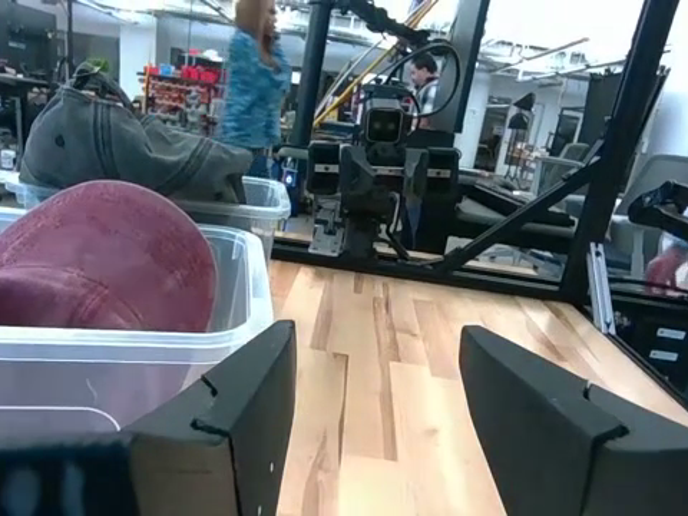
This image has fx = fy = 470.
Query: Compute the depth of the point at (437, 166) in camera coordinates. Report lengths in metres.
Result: 0.592 m or so.
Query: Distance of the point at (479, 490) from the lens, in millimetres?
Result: 351 mm, roughly.
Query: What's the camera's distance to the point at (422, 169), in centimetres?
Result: Its depth is about 58.0 cm.
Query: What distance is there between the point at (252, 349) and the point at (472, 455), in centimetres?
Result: I'd say 36.2 cm.
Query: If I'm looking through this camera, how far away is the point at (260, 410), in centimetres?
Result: The camera is 6.8 cm from the point at (260, 410).
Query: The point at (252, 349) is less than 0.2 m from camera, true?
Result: Yes
